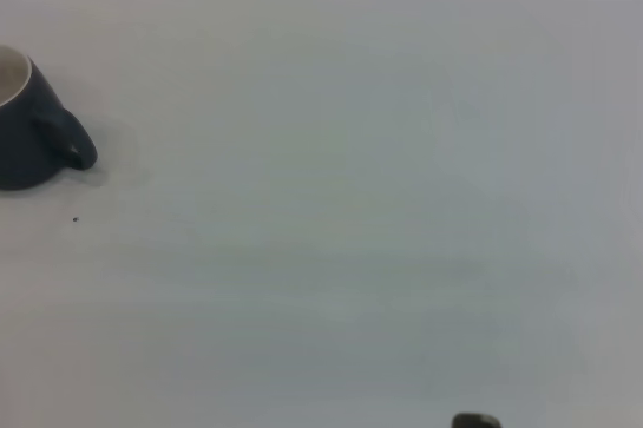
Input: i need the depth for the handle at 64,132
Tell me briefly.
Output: The estimated depth of the handle at 64,132 from the camera is 557 millimetres.
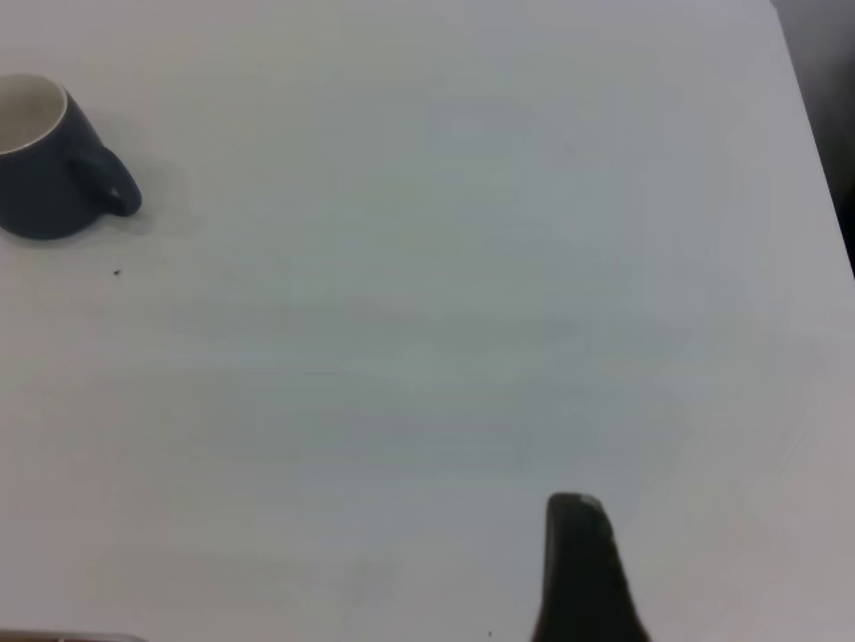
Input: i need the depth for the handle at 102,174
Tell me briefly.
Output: The estimated depth of the handle at 102,174 from the camera is 556 millimetres.
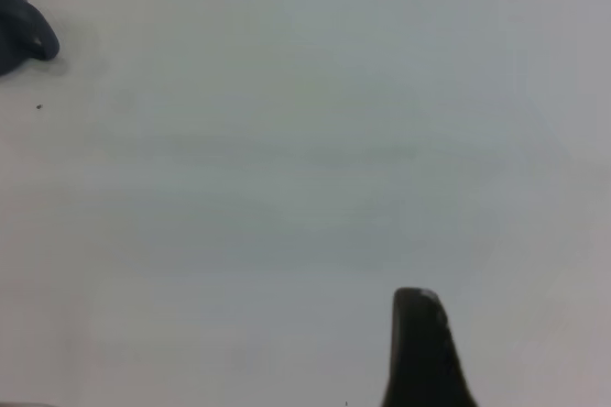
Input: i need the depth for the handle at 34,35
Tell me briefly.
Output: The estimated depth of the handle at 34,35 from the camera is 564 millimetres.
